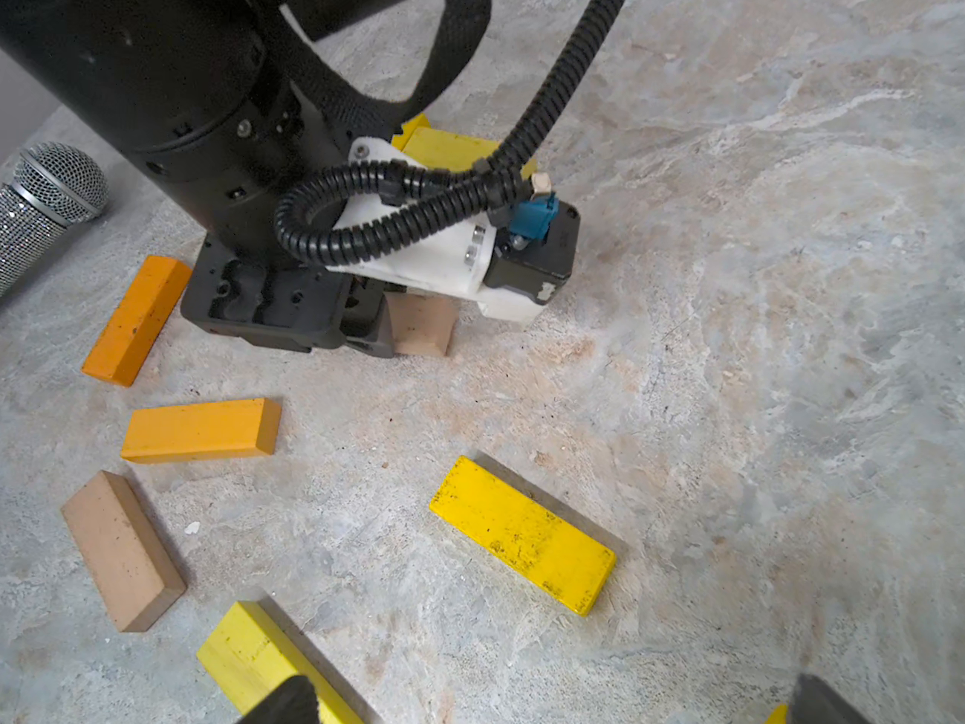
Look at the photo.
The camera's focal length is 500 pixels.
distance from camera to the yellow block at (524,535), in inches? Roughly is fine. 9 inches
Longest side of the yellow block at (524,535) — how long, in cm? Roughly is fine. 9 centimetres
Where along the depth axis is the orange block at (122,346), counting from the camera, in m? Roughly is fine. 0.33 metres
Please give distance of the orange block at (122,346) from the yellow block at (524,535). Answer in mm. 302 millimetres
